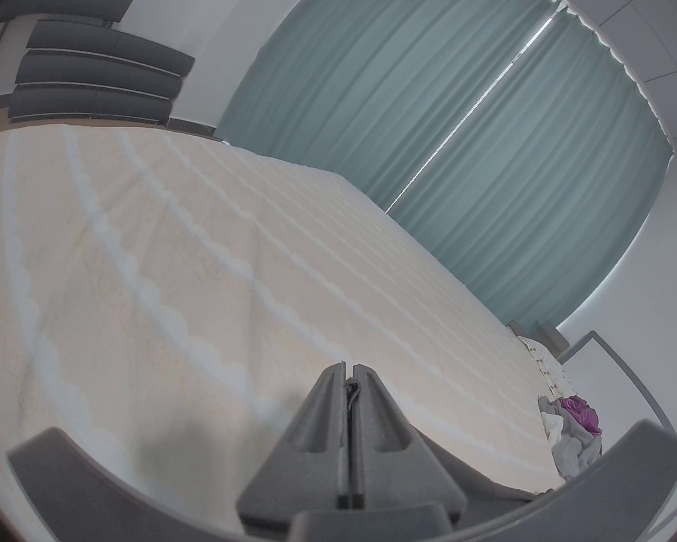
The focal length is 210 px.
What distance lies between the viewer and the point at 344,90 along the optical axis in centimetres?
113.9

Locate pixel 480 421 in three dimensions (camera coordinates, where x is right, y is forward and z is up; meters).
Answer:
(0.189, 0.217, -0.209)

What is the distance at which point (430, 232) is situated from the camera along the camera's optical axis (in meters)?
1.293

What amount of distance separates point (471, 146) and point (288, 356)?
57.82 inches

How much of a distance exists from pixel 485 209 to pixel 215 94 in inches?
86.12

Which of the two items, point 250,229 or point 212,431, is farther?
point 250,229

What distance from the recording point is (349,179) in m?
1.338

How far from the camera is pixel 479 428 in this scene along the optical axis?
20.6 cm

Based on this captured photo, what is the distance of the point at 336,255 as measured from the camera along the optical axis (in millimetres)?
323

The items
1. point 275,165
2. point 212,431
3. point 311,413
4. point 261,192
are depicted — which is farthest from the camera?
point 275,165

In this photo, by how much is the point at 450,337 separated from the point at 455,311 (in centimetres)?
18.8

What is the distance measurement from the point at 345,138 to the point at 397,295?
1283 mm

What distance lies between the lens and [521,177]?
0.984 metres

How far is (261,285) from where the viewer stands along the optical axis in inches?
7.21

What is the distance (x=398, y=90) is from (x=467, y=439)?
160.0cm

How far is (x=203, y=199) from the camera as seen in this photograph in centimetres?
21.4

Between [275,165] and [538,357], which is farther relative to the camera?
[538,357]

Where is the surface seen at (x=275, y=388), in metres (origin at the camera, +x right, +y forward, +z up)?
(-0.040, 0.124, -0.075)

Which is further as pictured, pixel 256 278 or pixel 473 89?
pixel 473 89

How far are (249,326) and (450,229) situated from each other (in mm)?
1385

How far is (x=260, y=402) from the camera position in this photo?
0.366ft

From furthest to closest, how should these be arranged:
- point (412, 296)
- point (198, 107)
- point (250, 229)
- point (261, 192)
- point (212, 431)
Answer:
point (198, 107) → point (412, 296) → point (261, 192) → point (250, 229) → point (212, 431)

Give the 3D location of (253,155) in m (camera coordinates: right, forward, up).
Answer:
(-0.207, 0.452, 0.275)
